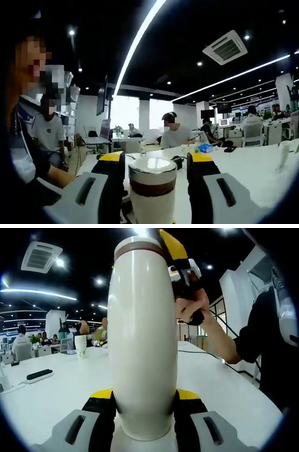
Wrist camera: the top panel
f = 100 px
Q1. Estimate the true distance between the spot at x=193, y=144 and the cup lid seen at x=153, y=175. [meters]
A1. 0.89

Q2. Estimate the true distance between the spot at x=215, y=103 and the spot at x=162, y=93. [meters]
A2. 3.33

Q3. Estimate the true distance between the spot at x=136, y=145 and the spot at x=193, y=70. [meters]
A3. 3.05

Q4. Estimate the true distance between the spot at x=146, y=181 and the spot at x=119, y=58. [meters]
A4. 3.01

Q5. Of the spot at x=193, y=144 and the cup lid seen at x=153, y=175, which is a longer way from the camera?
A5. spot at x=193, y=144

Q6. Give me the range from the camera to the spot at x=146, y=181. [meters]
A6. 0.08

Q7. Check whether the spot at x=136, y=145 lies at a greater depth than the spot at x=215, y=103.
A7. no

Q8. Determine whether the spot at x=162, y=93 is located at a distance greater than 2 meters from the camera.
A8. yes

